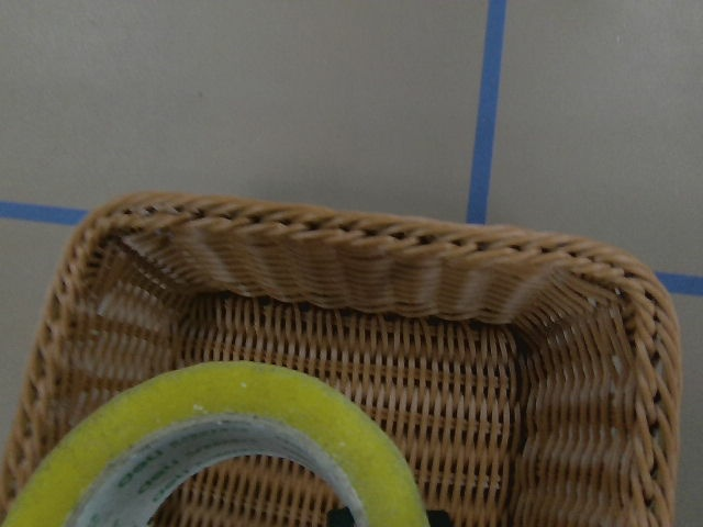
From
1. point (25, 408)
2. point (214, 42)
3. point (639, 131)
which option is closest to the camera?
point (25, 408)

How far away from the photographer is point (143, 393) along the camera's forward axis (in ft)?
0.386

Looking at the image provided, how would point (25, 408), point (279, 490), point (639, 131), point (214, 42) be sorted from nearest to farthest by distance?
point (25, 408), point (279, 490), point (639, 131), point (214, 42)

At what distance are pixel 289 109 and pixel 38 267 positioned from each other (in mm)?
169

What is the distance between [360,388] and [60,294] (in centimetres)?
13.9

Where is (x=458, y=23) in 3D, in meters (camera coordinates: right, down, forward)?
(0.061, -0.138, 0.290)

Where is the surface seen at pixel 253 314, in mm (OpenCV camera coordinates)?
(-51, 25, 263)

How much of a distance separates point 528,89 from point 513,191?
0.194ft

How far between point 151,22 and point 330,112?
12.8cm

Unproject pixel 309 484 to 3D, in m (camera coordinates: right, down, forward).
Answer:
(-0.020, 0.104, 0.243)

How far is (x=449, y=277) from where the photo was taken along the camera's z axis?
0.703 ft

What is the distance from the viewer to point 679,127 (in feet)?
0.879

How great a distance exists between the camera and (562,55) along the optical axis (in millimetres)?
281

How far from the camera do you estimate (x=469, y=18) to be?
0.952ft

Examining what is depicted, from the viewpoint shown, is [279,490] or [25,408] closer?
[25,408]

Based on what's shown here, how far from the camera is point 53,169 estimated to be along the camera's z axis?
0.299m

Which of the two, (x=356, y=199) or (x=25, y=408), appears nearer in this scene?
(x=25, y=408)

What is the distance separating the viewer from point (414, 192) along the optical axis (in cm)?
27.6

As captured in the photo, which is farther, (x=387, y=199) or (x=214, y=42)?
(x=214, y=42)

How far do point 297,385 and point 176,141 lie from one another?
224mm

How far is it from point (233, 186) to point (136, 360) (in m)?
0.106

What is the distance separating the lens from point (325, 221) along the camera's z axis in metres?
0.206

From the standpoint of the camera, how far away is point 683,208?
0.856 ft
